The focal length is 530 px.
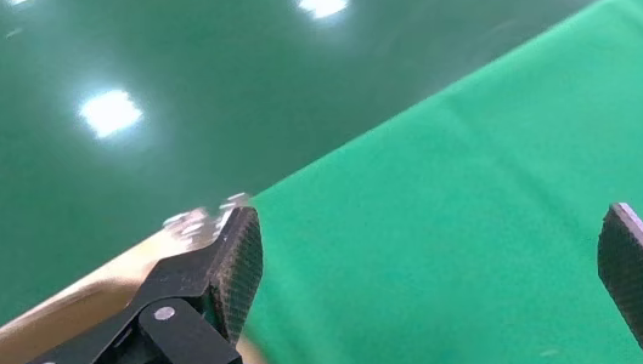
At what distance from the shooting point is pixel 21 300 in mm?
474

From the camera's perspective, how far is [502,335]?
424 mm

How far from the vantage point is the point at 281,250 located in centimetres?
47.3

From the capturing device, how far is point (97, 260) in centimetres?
48.6

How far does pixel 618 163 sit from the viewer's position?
48.0 cm
